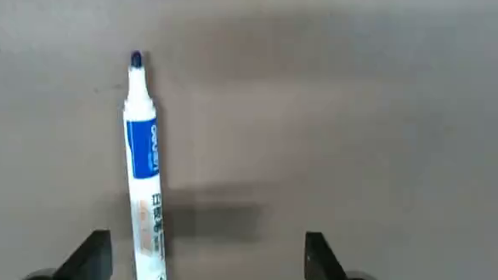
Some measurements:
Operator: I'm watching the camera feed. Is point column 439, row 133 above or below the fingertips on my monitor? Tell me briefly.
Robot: Point column 439, row 133 appears above the fingertips in the camera image.
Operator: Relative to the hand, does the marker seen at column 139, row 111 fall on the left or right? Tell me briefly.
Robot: Left, as far as I can tell.
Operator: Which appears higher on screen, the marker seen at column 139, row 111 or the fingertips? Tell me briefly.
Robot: The marker seen at column 139, row 111 is higher in the image.
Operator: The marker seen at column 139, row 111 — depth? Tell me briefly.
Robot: I'd say 15.3 cm.
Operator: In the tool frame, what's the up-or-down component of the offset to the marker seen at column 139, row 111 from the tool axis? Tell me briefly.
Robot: Estimate: 5.9 cm up.
